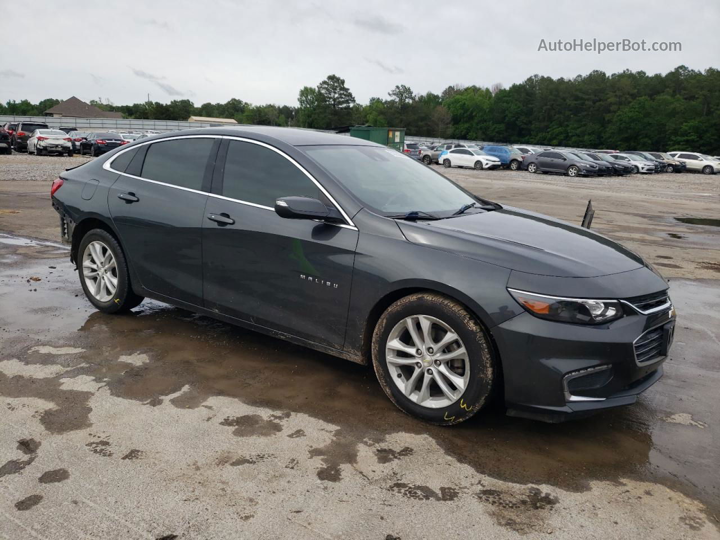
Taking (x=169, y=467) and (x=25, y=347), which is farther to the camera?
(x=25, y=347)

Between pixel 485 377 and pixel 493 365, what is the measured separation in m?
0.08

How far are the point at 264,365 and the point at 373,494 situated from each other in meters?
1.80

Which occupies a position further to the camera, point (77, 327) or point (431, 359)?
point (77, 327)

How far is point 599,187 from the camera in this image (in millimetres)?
28859

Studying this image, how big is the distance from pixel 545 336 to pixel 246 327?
217cm

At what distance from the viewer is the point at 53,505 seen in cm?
278

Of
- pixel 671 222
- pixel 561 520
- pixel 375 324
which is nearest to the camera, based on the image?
pixel 561 520

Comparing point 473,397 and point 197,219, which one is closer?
point 473,397

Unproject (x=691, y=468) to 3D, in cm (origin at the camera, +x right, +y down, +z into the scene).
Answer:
(175, 105, 332)

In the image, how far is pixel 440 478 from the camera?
3.11m

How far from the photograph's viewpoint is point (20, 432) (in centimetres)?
340

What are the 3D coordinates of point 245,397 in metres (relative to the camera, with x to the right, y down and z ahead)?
(-0.72, 0.81, 3.97)

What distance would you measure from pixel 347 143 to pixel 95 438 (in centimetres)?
276

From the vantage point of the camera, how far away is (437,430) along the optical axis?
3631 mm

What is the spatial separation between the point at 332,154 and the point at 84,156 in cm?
3728

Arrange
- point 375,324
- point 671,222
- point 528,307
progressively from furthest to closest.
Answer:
point 671,222, point 375,324, point 528,307

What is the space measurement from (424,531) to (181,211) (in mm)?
3047

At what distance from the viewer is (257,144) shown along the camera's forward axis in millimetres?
4551

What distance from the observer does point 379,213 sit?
3953 millimetres

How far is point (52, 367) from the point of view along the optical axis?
4.33 metres

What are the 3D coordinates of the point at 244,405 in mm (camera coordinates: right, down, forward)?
(-712, 833, 3869)

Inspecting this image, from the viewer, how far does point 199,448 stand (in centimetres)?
332
